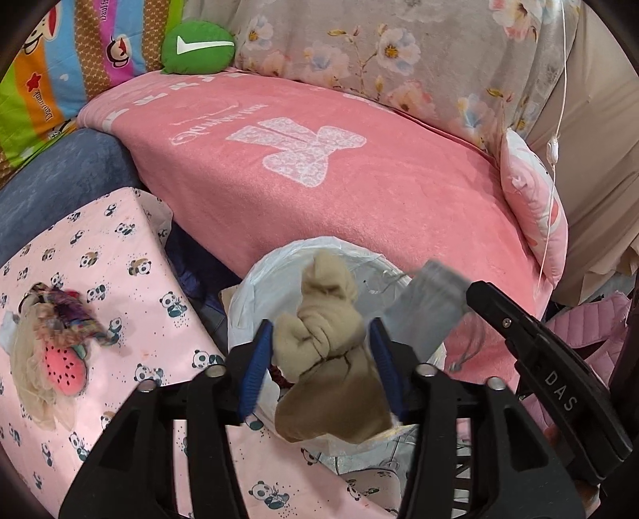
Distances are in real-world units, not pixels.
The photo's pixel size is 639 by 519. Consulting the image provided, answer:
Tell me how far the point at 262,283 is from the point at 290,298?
0.357 ft

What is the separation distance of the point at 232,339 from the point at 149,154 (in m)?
0.47

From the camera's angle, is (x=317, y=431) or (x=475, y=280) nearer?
(x=317, y=431)

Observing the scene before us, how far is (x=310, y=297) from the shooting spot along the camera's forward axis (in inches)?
5.02

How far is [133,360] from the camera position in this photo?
0.623ft

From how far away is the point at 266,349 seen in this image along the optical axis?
10.0cm

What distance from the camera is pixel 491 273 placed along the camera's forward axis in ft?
1.14

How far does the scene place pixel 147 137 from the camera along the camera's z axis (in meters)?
0.40

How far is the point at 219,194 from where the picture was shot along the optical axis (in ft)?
1.27

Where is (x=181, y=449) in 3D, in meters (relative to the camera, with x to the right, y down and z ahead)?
(-0.132, 0.180, 0.152)

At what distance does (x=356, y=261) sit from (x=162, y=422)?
1.008 feet

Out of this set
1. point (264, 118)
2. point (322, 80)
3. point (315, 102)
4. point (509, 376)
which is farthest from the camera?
point (322, 80)

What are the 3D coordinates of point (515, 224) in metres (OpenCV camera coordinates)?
(0.517, -0.091, 0.497)

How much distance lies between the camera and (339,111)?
2.015ft

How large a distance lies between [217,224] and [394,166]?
0.38 m

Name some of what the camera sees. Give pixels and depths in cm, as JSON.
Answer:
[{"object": "knotted beige cloth", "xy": [324, 347], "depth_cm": 10.9}, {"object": "lined bin", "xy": [248, 304], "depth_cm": 24.3}]

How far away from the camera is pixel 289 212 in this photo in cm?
35.1

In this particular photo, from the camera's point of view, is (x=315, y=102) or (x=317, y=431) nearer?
(x=317, y=431)
